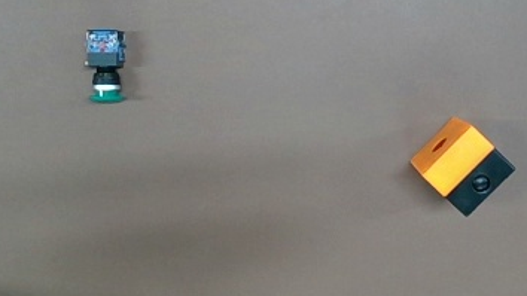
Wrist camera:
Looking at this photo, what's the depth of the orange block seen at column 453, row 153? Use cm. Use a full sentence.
The orange block seen at column 453, row 153 lies at roughly 58.5 centimeters from the camera.

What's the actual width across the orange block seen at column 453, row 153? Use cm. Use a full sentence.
The orange block seen at column 453, row 153 has a width of 7.2 centimeters.

